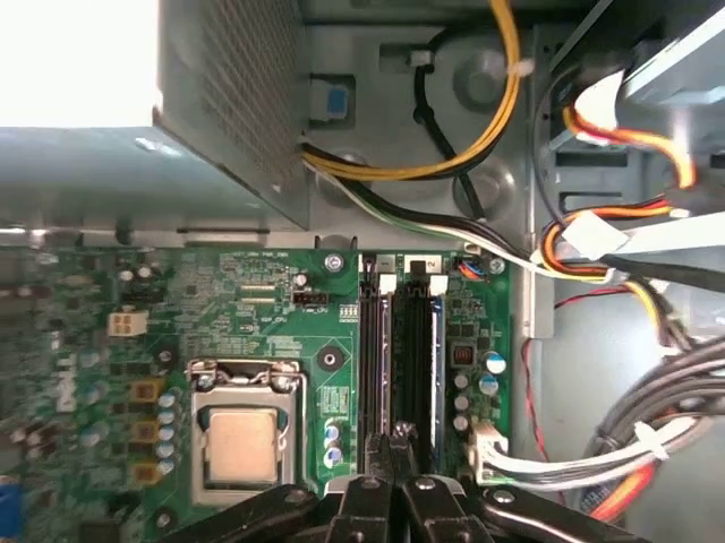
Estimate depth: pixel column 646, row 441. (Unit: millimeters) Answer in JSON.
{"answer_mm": 145}
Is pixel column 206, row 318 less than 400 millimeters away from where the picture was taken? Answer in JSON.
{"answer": true}
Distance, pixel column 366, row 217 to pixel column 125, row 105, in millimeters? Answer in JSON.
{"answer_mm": 154}
